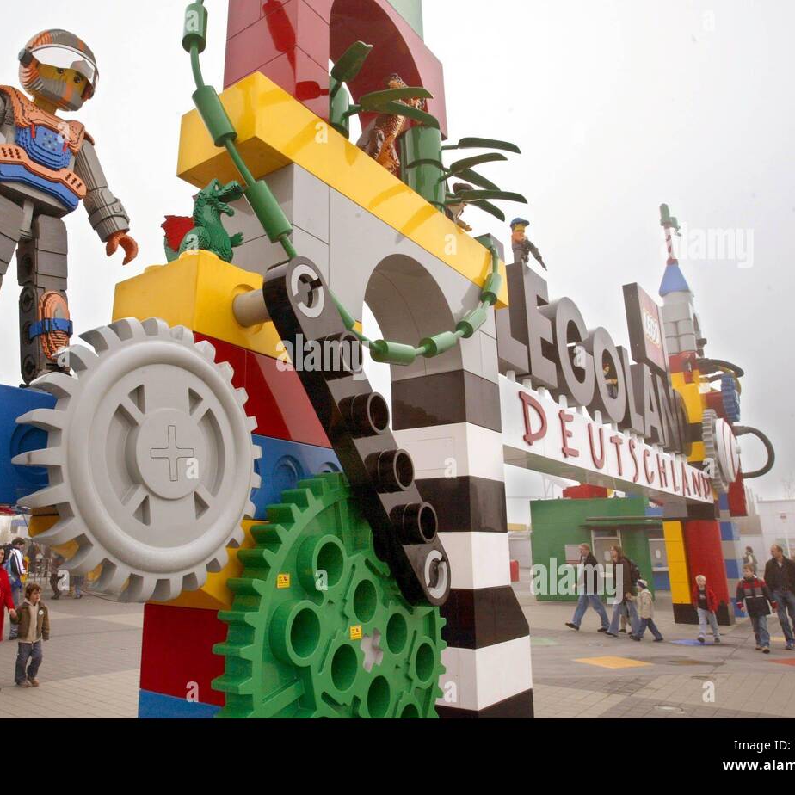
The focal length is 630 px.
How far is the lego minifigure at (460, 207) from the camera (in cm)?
466.4
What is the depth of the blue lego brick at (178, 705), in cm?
238.1
